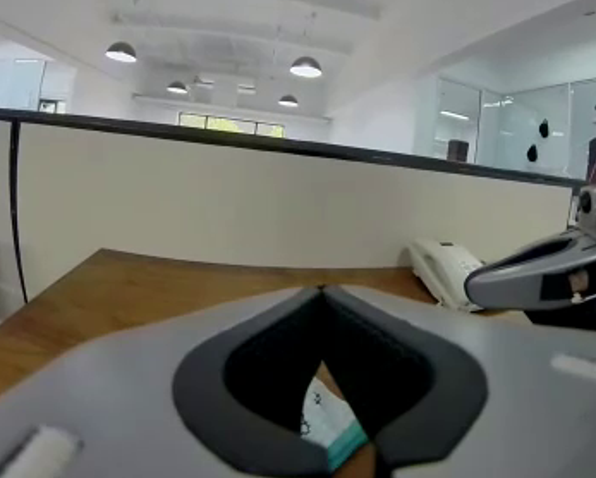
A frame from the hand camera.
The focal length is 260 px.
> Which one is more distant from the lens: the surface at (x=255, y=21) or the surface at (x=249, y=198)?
The surface at (x=255, y=21).
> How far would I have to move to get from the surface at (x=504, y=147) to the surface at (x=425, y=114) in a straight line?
5.7ft.
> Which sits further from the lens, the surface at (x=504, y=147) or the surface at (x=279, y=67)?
The surface at (x=279, y=67).
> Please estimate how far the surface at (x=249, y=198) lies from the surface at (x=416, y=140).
11.6ft.
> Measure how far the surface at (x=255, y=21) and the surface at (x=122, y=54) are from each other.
7.7ft.
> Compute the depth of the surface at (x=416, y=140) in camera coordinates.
10.8ft.
